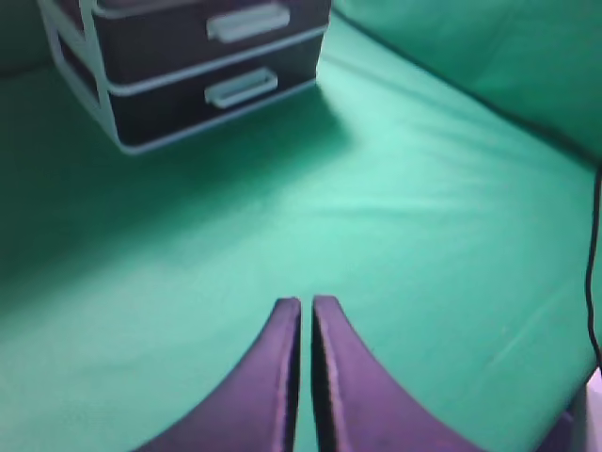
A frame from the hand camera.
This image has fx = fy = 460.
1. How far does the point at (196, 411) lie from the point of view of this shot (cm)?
7.1 centimetres
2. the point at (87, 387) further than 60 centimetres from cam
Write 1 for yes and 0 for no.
0
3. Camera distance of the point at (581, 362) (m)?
0.513 metres
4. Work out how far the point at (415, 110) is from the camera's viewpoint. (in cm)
77.2 centimetres
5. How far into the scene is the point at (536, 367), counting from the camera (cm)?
50.1 centimetres
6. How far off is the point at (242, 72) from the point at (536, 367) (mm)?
510 millimetres
